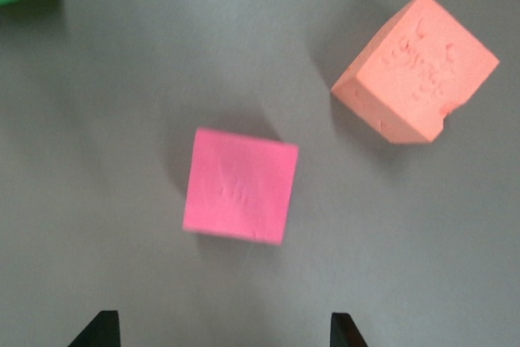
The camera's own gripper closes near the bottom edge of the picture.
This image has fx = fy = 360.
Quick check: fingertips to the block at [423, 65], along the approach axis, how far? 54 mm.
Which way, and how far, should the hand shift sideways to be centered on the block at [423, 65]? 112 mm to the right.
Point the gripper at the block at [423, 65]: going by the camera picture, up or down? Up.
